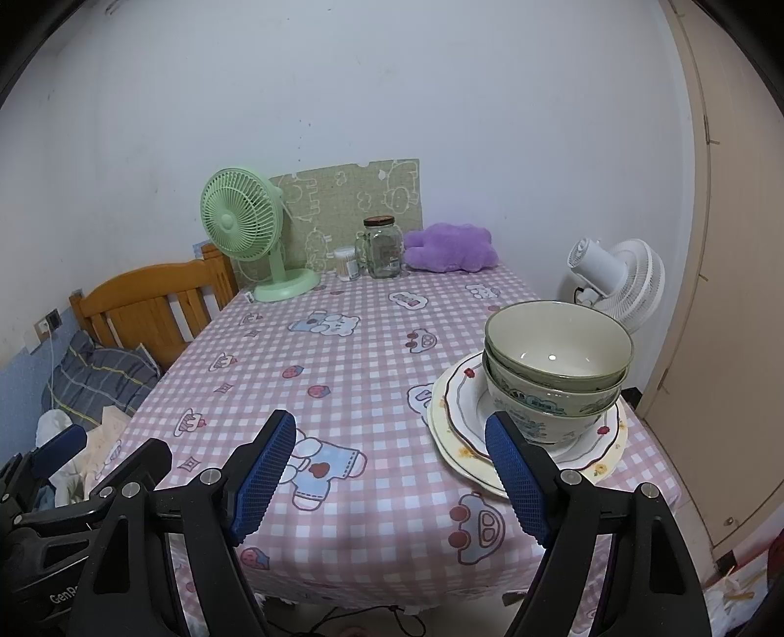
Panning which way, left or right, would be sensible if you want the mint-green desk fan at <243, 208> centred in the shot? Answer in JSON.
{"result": "left"}
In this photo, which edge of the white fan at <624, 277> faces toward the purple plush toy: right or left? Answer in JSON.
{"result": "left"}
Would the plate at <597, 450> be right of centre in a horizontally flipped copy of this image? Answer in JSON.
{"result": "no"}
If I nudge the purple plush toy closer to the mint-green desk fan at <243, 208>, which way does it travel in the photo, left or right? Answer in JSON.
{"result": "left"}
